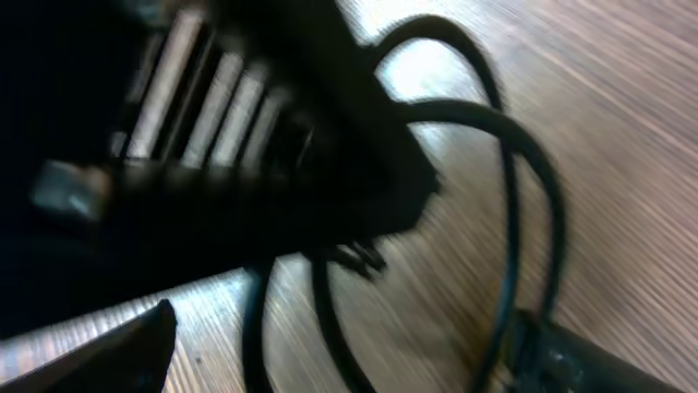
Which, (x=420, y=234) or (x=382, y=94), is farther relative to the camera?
(x=420, y=234)

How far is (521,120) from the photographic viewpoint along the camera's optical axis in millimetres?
148

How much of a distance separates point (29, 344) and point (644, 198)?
344 millimetres

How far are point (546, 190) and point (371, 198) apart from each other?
0.098 metres

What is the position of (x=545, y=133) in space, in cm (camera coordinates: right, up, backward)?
(8.2, 2.5, -14.4)

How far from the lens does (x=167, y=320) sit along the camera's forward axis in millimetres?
90

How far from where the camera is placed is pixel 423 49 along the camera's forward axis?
170 millimetres

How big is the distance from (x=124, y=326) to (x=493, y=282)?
0.410ft

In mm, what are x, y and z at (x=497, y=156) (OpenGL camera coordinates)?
(64, 16, -149)

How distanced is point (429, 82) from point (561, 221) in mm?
82

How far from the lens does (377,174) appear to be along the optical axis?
0.236 feet

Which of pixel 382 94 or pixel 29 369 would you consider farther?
pixel 29 369

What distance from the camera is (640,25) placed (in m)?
0.139

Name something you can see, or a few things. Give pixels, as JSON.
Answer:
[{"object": "cable", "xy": [327, 316]}]

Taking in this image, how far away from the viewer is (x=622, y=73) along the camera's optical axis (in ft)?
0.454

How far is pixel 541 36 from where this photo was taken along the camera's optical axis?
152 mm

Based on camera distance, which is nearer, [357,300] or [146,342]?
[146,342]

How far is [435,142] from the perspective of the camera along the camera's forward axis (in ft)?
0.522
